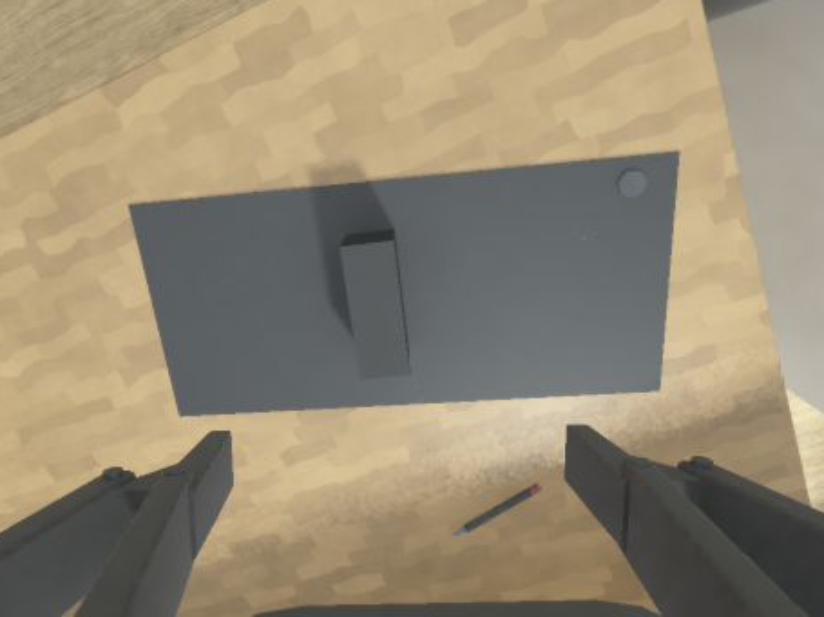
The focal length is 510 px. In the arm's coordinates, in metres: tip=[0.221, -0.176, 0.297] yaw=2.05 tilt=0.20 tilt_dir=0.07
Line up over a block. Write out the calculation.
Block: pixel (375, 303)
Where the gripper would land: (402, 235)
Offset right in the image ≈ -0.023 m
Offset up in the image ≈ -0.049 m
Image right, in the arm's axes = (cos(yaw), sin(yaw)) = (cos(2.05), sin(2.05)) = (-0.461, 0.887)
Image up, in the arm's axes = (-sin(yaw), cos(yaw)) = (-0.887, -0.461)
Move = offset right * image right + offset up * image up = -0.023 * (-0.461, 0.887) + (-0.049) * (-0.887, -0.461) = (0.054, 0.002) m
Target = tip + move = (0.221, -0.176) + (0.054, 0.002) = (0.275, -0.174) m
Distance to move = sqrt(0.054^2 + 0.002^2) = 0.054 m
Lined up before the move (within 0.02 m)? 0.054 >= 0.02, so no
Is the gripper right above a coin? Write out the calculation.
Coin: pixel (631, 183)
Where the gripper would land: (402, 235)
Offset right in the image ≈ 0.198 m
Offset up in the image ≈ 0.046 m
Image right, in the arm's axes = (cos(yaw), sin(yaw)) = (cos(2.05), sin(2.05)) = (-0.461, 0.887)
Image up, in the arm's axes = (-sin(yaw), cos(yaw)) = (-0.887, -0.461)
Move = offset right * image right + offset up * image up = 0.198 * (-0.461, 0.887) + 0.046 * (-0.887, -0.461) = (-0.132, 0.154) m
Target = tip + move = (0.221, -0.176) + (-0.132, 0.154) = (0.089, -0.022) m
Distance to move = sqrt((-0.132)^2 + 0.154^2) = 0.203 m
Lined up (within 0.02 m)? 0.203 >= 0.02, so no
